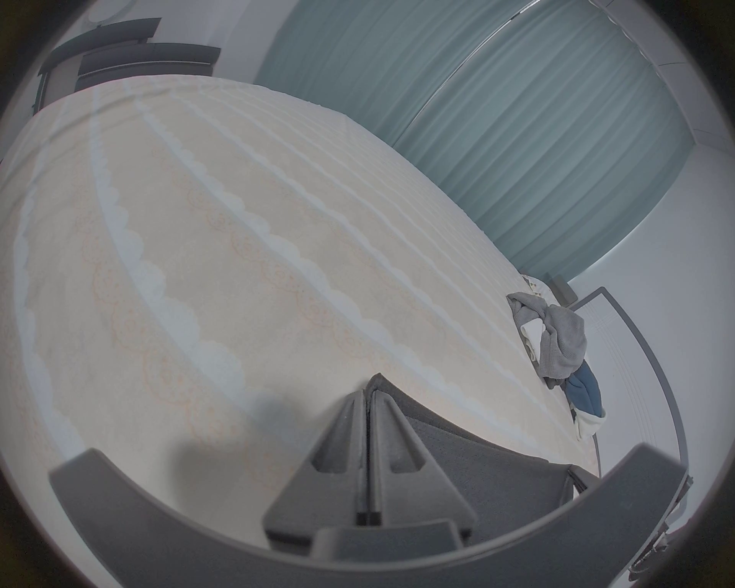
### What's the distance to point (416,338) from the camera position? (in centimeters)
about 15.3 centimeters

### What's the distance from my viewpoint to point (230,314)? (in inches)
about 3.4 inches

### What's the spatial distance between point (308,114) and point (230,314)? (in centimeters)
about 65.3 centimeters

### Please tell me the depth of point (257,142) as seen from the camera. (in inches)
about 7.5 inches

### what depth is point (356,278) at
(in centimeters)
about 15.2 centimeters

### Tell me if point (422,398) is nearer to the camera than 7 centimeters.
no

